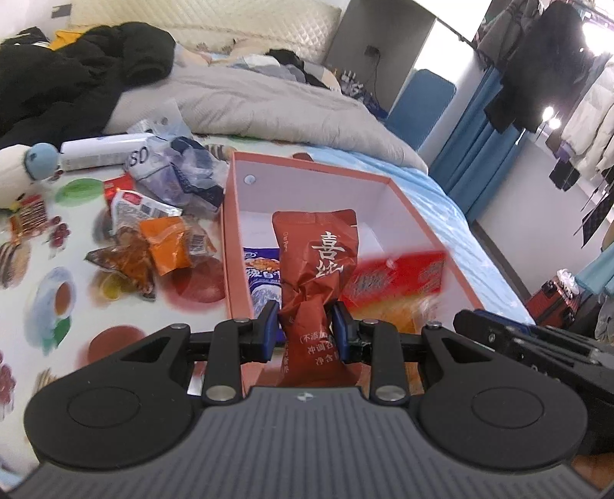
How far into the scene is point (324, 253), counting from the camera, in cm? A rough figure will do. Point (324, 253) sits about 16 cm away.
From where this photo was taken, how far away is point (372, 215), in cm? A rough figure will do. It's 57 cm away.
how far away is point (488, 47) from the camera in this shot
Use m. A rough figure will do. 0.95 m from the camera.
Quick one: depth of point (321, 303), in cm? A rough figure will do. The depth is 14 cm.
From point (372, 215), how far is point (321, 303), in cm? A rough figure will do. Approximately 46 cm.
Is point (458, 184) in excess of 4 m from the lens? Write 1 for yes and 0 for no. 0
